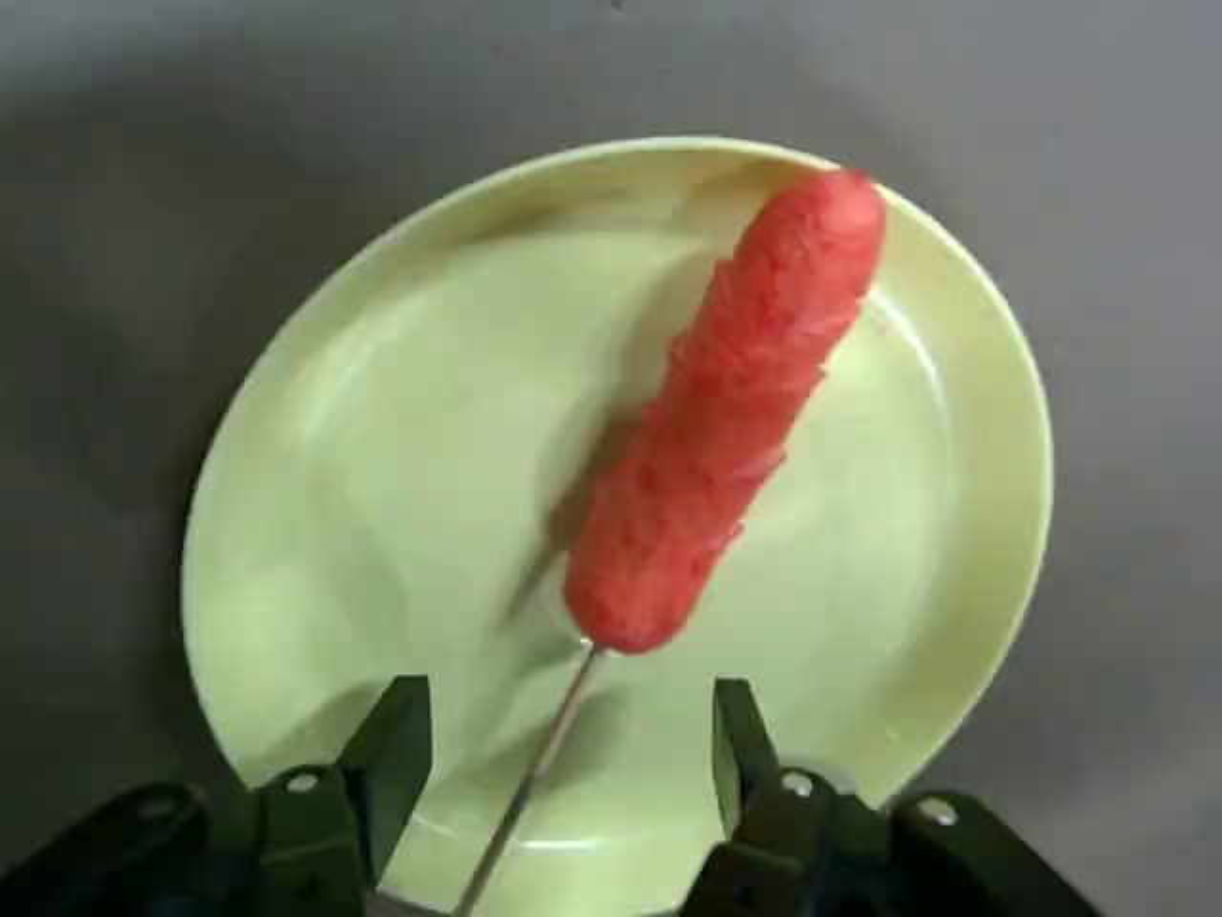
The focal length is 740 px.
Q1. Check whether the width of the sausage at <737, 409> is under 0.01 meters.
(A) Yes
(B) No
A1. (B)

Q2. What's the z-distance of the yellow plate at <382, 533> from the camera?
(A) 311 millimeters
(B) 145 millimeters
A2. (B)

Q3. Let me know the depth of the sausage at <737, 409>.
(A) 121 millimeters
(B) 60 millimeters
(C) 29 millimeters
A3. (A)

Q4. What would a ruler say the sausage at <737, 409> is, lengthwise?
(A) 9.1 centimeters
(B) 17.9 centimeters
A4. (A)

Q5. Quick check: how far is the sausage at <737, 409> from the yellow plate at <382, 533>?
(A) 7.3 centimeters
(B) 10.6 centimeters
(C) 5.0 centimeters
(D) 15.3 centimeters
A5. (A)

